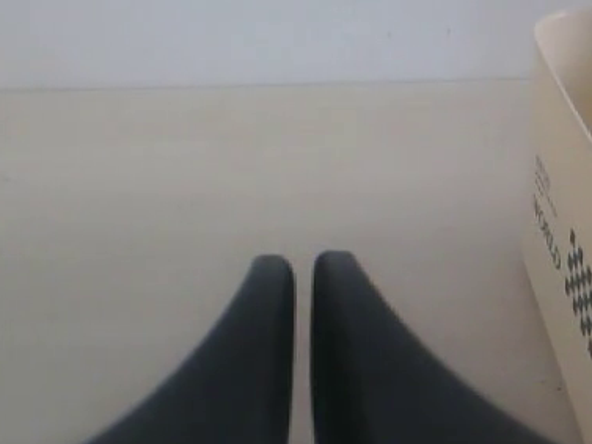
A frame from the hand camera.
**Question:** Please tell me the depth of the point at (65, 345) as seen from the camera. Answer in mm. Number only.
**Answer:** 422

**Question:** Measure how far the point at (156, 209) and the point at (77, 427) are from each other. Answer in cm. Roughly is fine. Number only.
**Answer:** 18

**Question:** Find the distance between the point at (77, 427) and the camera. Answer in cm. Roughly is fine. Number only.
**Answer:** 38

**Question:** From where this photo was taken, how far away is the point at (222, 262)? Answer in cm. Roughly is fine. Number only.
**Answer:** 47

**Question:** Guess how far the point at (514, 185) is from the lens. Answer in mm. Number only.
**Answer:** 542

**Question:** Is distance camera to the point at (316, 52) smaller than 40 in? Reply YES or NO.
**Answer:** YES.

